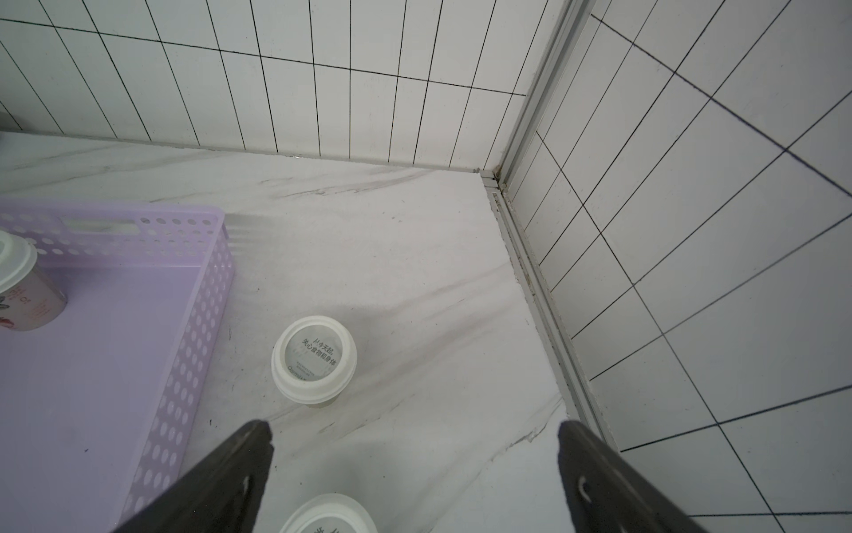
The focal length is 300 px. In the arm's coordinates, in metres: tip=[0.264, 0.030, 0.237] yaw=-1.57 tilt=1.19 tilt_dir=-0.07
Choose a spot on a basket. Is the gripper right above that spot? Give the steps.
Basket: at (102, 376)
Spot straight below the gripper: (373, 508)
Offset right in the picture ≈ -0.268 m
Offset up in the picture ≈ 0.087 m
Picture right, in the arm's axes = (cos(yaw), sin(yaw)) = (cos(-1.57), sin(-1.57)) = (0.001, -1.000)
Picture up, in the arm's axes = (-sin(yaw), cos(yaw)) = (1.000, 0.001)
Move = offset right × picture right + offset up × picture up = -0.268 × (0.001, -1.000) + 0.087 × (1.000, 0.001) = (0.087, 0.268) m
Goal = tip + move = (0.264, 0.030) + (0.087, 0.268) = (0.351, 0.298) m
Length of the move = √(0.087² + 0.268²) = 0.282 m
Lined up (within 0.02 m)? 0.282 ≥ 0.02, so no
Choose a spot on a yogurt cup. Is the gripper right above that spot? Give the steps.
Yogurt cup: at (315, 354)
Spot straight below the gripper: (373, 508)
Offset right in the picture ≈ -0.067 m
Offset up in the picture ≈ 0.097 m
Picture right, in the arm's axes = (cos(yaw), sin(yaw)) = (cos(-1.57), sin(-1.57)) = (0.001, -1.000)
Picture up, in the arm's axes = (-sin(yaw), cos(yaw)) = (1.000, 0.001)
Move = offset right × picture right + offset up × picture up = -0.067 × (0.001, -1.000) + 0.097 × (1.000, 0.001) = (0.097, 0.067) m
Goal = tip + move = (0.264, 0.030) + (0.097, 0.067) = (0.361, 0.097) m
Length of the move = √(0.097² + 0.067²) = 0.118 m
Lined up (within 0.02 m)? 0.118 ≥ 0.02, so no
